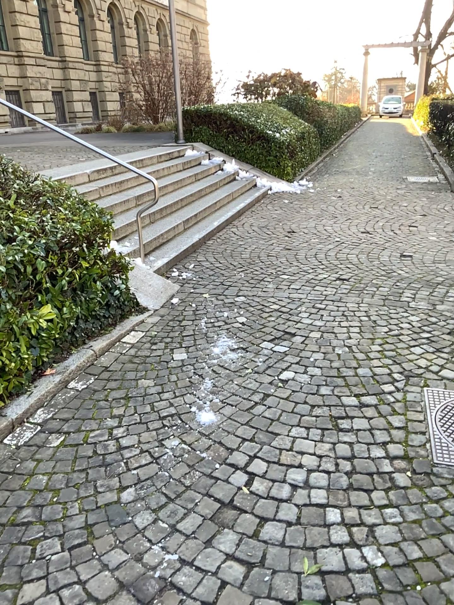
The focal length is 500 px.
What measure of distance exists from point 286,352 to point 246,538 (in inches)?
65.0

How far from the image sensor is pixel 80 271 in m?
3.61

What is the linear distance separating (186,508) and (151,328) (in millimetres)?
1983

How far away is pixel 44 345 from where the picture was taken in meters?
3.20

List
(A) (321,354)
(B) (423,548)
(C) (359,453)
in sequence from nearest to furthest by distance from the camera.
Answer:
1. (B) (423,548)
2. (C) (359,453)
3. (A) (321,354)

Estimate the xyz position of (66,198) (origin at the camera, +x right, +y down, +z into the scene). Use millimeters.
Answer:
(-1275, -777, 3994)

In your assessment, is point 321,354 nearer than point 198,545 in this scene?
No

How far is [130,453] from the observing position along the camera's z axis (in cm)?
252

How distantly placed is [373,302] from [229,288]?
1331 millimetres

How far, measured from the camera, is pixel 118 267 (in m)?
4.07

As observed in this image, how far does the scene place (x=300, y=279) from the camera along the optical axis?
4910mm

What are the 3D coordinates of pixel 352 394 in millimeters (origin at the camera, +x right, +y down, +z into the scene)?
(743, 581, 2941)

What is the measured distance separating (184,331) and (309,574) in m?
2.30

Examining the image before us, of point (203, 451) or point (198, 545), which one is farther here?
point (203, 451)

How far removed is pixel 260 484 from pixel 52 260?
2.07 m

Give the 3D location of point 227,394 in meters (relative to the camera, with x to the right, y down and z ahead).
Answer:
(0.01, 0.59, 3.00)

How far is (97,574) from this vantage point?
1.86 meters

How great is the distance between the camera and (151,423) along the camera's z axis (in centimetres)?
278

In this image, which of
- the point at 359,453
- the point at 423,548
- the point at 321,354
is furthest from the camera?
the point at 321,354

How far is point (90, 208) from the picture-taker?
13.2 ft

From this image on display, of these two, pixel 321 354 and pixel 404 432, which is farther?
pixel 321 354

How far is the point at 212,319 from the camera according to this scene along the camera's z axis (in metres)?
4.11

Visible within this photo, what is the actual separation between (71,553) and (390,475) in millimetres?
1409
